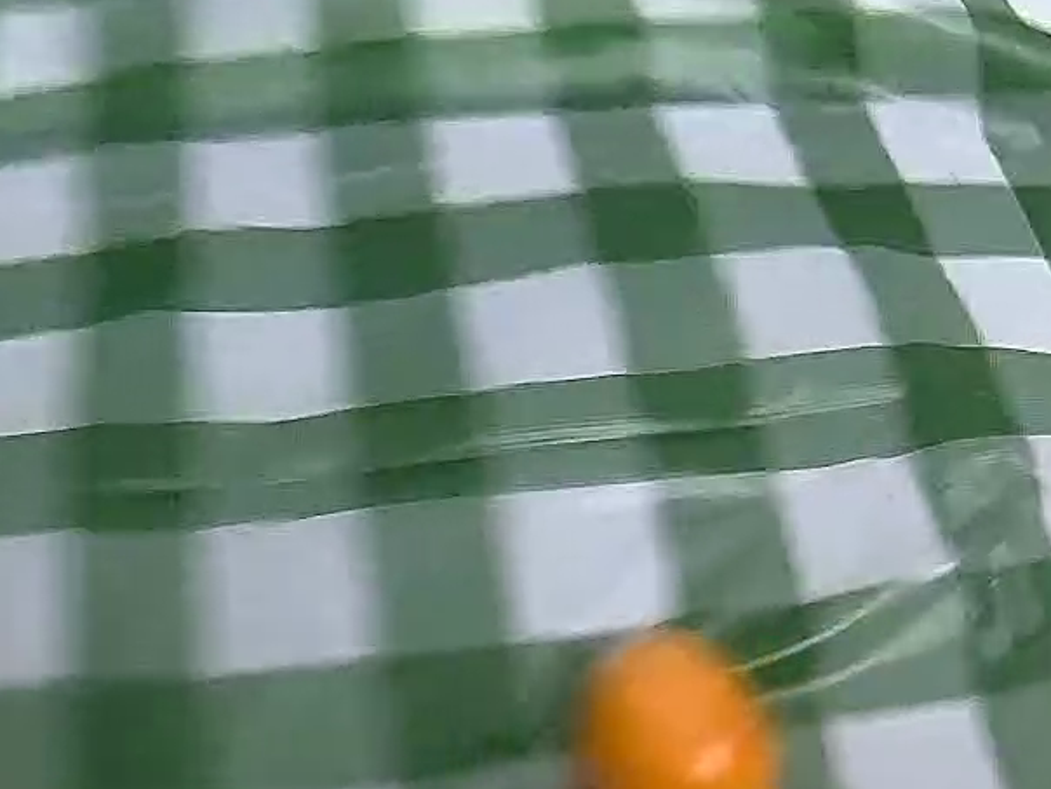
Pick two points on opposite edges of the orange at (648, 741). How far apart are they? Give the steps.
Real size ≈ 3.6 cm
Edge pixels: (576, 741), (776, 741)
Apparent size = 776 - 576 = 200 px
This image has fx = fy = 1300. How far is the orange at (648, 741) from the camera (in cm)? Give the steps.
Distance = focal length * real size / apparent size = 1300 * 3.6 / 200 = 23.4 cm
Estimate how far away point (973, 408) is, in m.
0.27
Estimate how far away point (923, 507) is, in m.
0.26
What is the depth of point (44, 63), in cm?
32.4
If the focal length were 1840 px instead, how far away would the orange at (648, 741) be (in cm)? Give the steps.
Distance = focal length * real size / apparent size = 1840 * 3.6 / 200 = 33.1 cm
